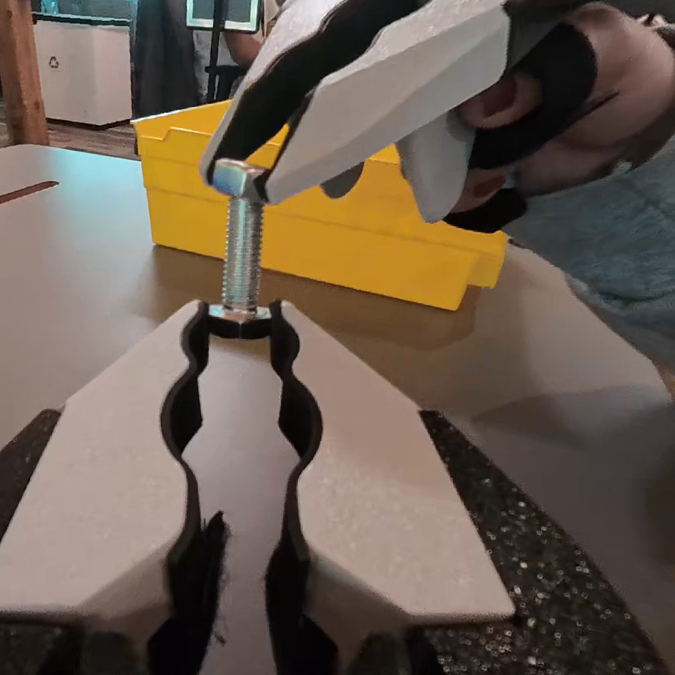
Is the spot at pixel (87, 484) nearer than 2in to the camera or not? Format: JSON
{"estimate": false}
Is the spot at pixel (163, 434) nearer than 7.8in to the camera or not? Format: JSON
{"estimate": true}
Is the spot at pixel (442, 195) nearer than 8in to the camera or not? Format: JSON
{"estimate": true}
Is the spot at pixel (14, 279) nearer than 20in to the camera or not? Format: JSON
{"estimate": true}
